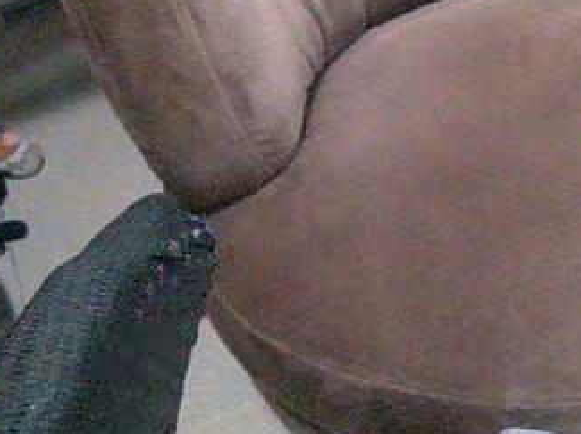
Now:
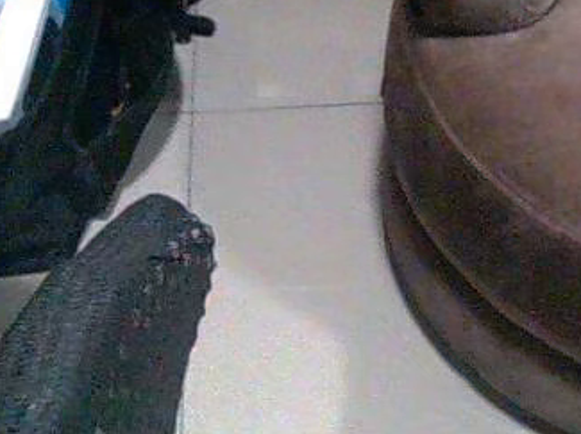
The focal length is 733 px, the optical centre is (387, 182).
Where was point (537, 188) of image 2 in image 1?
[333, 348]
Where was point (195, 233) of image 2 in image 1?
on the gripper
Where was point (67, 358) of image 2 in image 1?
on the gripper
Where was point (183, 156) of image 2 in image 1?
hidden
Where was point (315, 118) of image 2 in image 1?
hidden
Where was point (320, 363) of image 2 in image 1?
out of view
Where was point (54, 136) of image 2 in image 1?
out of view
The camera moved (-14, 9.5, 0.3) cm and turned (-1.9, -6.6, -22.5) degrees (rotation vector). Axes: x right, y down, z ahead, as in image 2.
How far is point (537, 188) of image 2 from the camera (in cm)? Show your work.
Match in image 1: (333, 348)
Lens distortion: small
Without the rotation = (333, 348) rotated by (1.9, 6.6, 22.5) degrees = (362, 306)
Disparity in x = 362 - 537 = -175 px
Pixels from centre = 362 - 387 = -25 px
Depth = (focal length * move right - pixels from centre * move ahead) / disparity = (733 * (-14) - (-25) * 0.3) / (-175) = (-10262 - (-7.5)) / (-175) = -10254.5 / (-175) = 58.6 cm
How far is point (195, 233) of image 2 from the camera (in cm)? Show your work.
Match in image 1: it moves with the camera, so can't triangulate
Depth: about 9.7 cm
